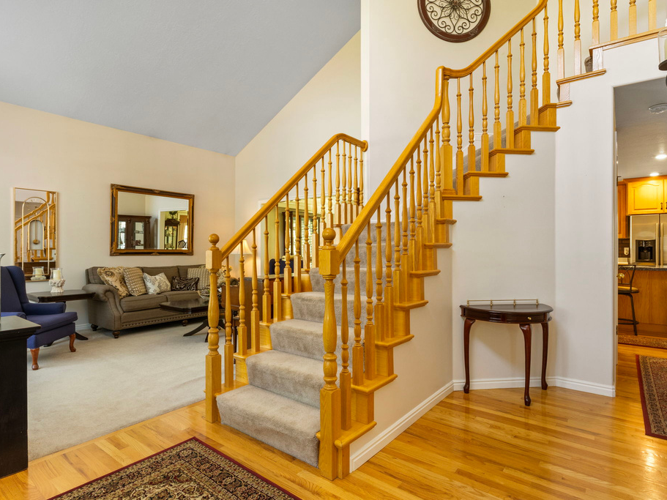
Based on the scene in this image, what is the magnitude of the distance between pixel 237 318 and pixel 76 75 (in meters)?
3.94

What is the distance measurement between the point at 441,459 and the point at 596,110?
2.71 metres

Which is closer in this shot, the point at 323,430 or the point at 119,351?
the point at 323,430

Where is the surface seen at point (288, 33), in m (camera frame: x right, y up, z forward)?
(-0.67, 3.19, 5.69)

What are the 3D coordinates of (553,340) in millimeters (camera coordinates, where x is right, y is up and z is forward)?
(1740, -714, 3085)

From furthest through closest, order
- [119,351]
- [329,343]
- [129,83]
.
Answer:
1. [129,83]
2. [119,351]
3. [329,343]

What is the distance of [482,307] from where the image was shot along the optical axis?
2.93 m

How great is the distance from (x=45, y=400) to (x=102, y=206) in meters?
3.61

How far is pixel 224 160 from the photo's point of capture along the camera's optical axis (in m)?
7.45

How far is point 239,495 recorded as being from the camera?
1.74 meters

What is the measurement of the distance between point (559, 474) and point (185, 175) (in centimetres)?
659

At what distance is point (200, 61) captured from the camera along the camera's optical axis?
215 inches

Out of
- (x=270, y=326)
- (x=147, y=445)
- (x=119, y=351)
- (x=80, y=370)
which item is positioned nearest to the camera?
(x=147, y=445)

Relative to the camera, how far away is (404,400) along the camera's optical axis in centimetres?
238

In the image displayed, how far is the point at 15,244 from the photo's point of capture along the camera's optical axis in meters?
4.88

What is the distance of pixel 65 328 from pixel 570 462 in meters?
4.60

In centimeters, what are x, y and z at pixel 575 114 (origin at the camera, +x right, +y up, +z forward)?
(186, 104, 299)

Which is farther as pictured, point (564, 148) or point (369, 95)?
point (369, 95)

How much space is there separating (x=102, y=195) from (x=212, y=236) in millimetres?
4257

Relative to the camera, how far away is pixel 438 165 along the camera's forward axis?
9.75 feet

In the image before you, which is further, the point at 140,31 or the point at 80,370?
the point at 140,31

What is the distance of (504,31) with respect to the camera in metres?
4.41

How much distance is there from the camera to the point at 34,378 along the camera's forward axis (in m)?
3.33
